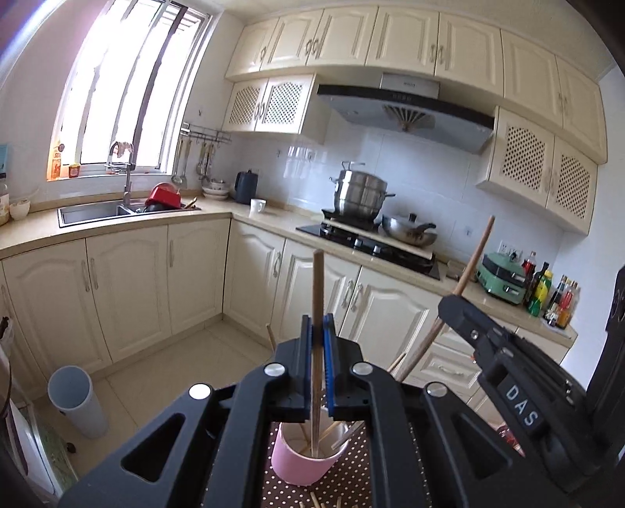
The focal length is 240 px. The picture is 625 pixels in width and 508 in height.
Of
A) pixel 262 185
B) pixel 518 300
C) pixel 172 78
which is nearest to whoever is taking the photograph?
pixel 518 300

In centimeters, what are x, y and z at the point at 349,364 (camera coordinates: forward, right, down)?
(8.7, 1.3, 4.0)

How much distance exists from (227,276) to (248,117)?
1.147 meters

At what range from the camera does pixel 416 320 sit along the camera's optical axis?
973 millimetres

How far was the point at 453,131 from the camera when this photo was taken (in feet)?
3.180

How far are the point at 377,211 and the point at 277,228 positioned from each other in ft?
1.790

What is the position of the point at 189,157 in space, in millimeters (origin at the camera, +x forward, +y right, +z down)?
(1463, -915, -762)

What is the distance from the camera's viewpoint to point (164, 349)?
113.4 centimetres

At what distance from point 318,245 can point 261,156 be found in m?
1.171

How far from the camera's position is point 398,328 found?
102.1 centimetres

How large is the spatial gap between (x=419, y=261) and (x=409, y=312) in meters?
0.268

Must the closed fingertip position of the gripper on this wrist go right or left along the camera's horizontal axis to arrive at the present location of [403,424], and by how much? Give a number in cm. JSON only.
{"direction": "right", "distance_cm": 2.5}

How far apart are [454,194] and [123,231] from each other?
1.752m

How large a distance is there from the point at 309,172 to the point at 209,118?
89.3cm

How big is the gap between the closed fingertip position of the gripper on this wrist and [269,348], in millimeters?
1424

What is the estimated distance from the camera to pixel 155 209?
1040mm

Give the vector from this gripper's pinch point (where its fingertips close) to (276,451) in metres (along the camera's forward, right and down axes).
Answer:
(0.082, -0.044, 0.186)

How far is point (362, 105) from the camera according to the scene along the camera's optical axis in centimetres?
105.6

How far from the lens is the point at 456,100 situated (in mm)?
940

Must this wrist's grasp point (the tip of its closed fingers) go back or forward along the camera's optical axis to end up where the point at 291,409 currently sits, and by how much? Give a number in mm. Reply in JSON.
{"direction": "back", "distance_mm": 66}

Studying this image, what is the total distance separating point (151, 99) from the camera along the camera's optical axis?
1.052m

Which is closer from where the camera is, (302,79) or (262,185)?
(302,79)

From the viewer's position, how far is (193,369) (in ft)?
3.579

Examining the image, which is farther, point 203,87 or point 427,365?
point 203,87

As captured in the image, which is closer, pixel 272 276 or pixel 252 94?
pixel 272 276

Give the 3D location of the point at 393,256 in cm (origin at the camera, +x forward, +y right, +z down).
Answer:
(111.5, 37.6, -2.3)

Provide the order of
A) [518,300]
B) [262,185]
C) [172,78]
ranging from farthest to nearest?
[262,185]
[172,78]
[518,300]
